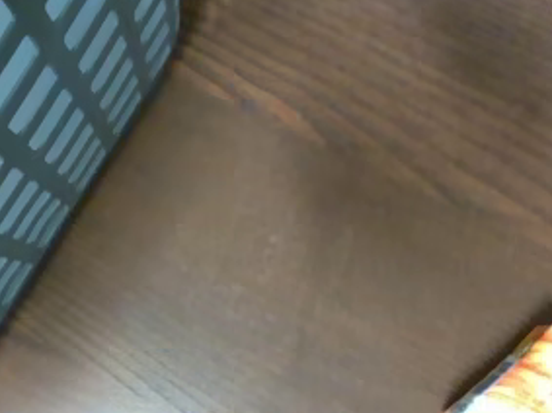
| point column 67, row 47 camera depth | 9.0 in |
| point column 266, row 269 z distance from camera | 14.8 in |
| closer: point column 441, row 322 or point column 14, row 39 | Point column 14, row 39 |
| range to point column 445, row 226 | 15.0 in |
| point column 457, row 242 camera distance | 15.0 in |
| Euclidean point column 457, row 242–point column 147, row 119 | 7.8 in |
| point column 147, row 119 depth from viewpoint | 15.5 in |
